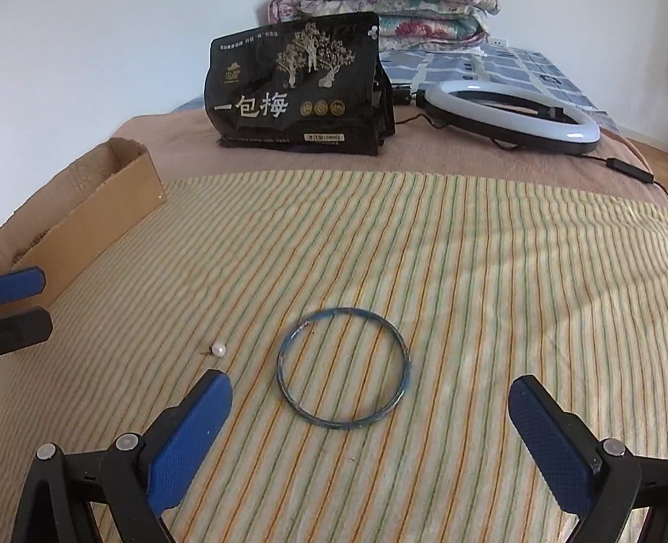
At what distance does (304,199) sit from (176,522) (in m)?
0.255

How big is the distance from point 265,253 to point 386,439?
6.12 inches

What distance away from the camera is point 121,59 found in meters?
0.535

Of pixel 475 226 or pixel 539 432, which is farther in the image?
pixel 475 226

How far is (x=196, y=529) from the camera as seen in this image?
116 mm

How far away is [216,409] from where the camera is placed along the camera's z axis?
9.6cm

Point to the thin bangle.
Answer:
[344, 366]

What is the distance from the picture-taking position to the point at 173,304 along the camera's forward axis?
221 millimetres

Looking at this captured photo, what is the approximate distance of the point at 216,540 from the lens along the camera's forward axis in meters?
0.112

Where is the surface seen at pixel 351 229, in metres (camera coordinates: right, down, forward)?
(0.012, -0.031, 0.245)

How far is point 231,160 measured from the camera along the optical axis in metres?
0.377

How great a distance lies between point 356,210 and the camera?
0.261m

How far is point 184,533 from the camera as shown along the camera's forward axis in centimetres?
11.4

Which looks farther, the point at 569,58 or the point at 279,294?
the point at 569,58

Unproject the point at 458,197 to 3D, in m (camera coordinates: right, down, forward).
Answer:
(0.102, -0.062, 0.257)

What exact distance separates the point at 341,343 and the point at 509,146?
0.996 feet

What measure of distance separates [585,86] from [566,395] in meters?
1.618
